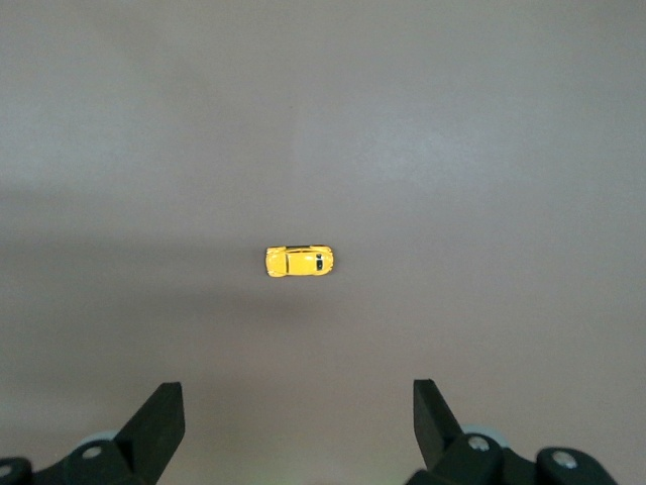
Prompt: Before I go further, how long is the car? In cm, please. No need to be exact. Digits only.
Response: 10

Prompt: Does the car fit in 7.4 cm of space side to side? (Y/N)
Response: Y

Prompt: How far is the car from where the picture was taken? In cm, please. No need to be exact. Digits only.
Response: 60

